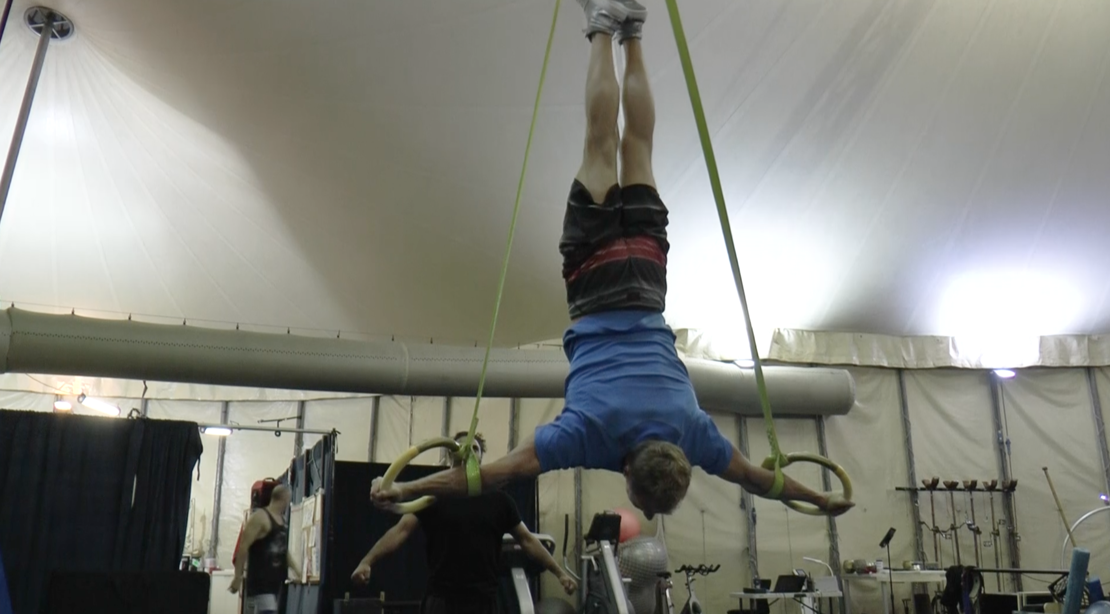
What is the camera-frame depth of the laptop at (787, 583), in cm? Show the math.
Edge pixels: (774, 583), (806, 583)
Actual size across the view ≈ 29.4 cm
Size in pixels = 806 − 774 = 32 px
Focal length ≈ 860 px
Depth = focal length × actual size / size in pixels = 860 × 29.4 / 32 = 790.1 cm
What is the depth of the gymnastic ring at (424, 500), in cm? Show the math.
Edge pixels: (449, 437), (398, 513)
Actual size across the view ≈ 27.3 cm
Size in pixels = √((449 − 398)² + (513 − 437)²) = 92 px
Depth = focal length × actual size / size in pixels = 860 × 27.3 / 92 = 255.2 cm
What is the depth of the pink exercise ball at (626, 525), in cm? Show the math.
Edge pixels: (622, 507), (622, 543)
Actual size across the view ≈ 34.4 cm
Size in pixels = 543 − 507 = 36 px
Depth = focal length × actual size / size in pixels = 860 × 34.4 / 36 = 821.8 cm
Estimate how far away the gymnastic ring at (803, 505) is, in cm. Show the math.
Edge pixels: (760, 466), (852, 484)
Actual size across the view ≈ 31.9 cm
Size in pixels = √((852 − 760)² + (484 − 466)²) = 94 px
Depth = focal length × actual size / size in pixels = 860 × 31.9 / 94 = 291.9 cm
